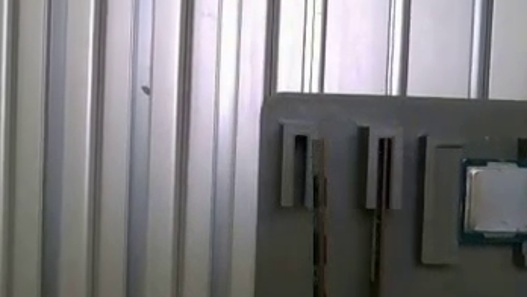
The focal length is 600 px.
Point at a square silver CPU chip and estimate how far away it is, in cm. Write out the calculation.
Pixel: (500, 214)
Edge pixels: (499, 241), (502, 161)
Apparent span = sqrt((502 - 499)^2 + (241 - 161)^2) = 80 px
True span: about 3.6 cm
Depth = focal length * true span / apparent span = 600 * 3.6 / 80 = 27.0 cm
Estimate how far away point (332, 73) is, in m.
0.279
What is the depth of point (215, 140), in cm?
27.9
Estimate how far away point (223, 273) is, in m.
0.283
